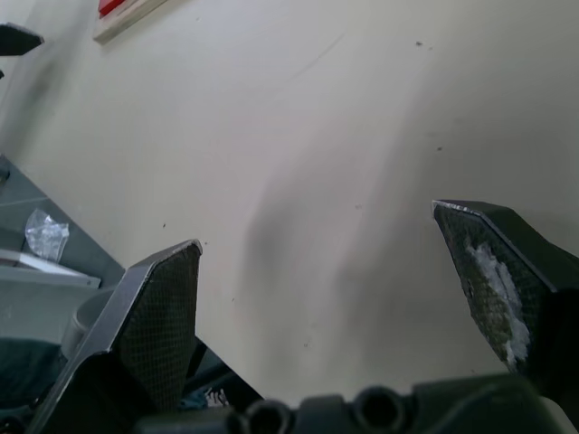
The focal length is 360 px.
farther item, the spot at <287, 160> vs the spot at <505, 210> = spot at <287, 160>
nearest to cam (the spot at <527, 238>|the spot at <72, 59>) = spot at <527, 238>
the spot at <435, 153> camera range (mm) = 109
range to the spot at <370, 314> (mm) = 104
